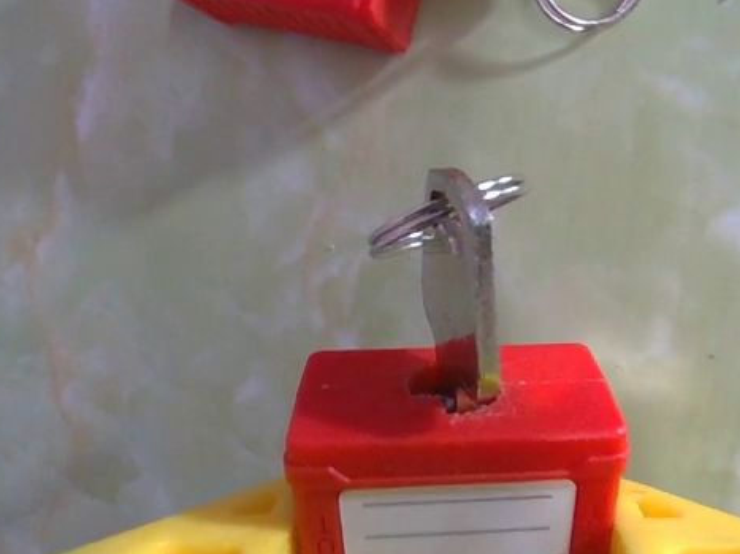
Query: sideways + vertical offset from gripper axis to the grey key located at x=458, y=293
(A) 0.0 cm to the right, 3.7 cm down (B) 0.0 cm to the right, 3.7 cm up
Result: B
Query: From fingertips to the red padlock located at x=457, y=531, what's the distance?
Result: 2.4 cm
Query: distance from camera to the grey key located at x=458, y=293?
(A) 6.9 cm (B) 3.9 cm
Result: A
